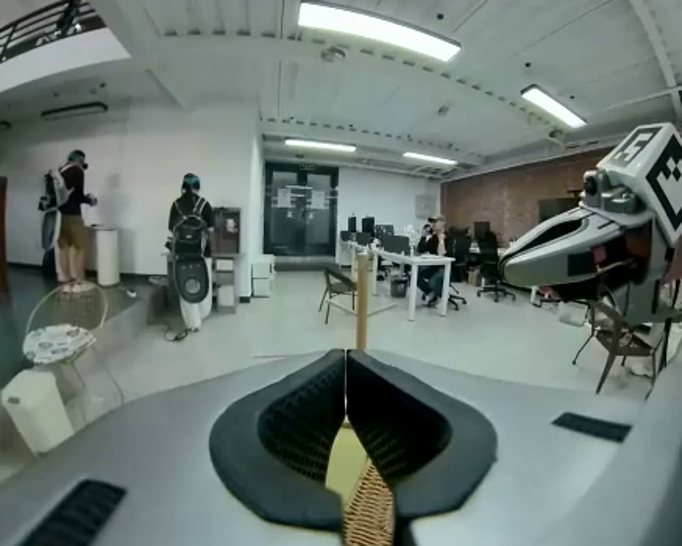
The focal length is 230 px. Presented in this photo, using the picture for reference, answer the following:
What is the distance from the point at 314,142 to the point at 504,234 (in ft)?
13.576

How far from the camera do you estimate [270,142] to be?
381.3 centimetres

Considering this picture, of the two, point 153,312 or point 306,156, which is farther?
point 306,156

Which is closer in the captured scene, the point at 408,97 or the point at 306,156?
the point at 408,97

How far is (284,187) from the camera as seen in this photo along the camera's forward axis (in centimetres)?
446.6

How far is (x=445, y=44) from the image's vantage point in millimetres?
1099

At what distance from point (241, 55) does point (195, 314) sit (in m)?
2.535

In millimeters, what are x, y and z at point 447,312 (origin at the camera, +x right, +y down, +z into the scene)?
(1425, 567, 3055)

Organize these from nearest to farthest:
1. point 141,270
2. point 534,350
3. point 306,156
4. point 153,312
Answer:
1. point 534,350
2. point 153,312
3. point 141,270
4. point 306,156

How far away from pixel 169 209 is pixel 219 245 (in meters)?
0.837

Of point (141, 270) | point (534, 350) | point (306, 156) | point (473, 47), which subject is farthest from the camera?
point (306, 156)

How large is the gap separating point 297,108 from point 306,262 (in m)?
2.980

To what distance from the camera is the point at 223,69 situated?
1825 mm

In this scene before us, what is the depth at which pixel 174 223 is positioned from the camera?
1985 mm

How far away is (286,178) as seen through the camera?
14.541 ft

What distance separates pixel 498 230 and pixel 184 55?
19.192ft

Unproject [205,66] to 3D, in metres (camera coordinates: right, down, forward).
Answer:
(-1.487, -2.147, 1.710)

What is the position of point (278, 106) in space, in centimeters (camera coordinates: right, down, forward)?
(-92.5, -238.1, 281.9)

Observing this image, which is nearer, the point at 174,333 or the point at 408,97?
the point at 174,333

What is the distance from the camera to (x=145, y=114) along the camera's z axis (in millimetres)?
2185

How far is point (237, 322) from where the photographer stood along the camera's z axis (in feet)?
8.354

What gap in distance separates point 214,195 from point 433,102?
10.481ft

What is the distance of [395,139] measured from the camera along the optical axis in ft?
12.710
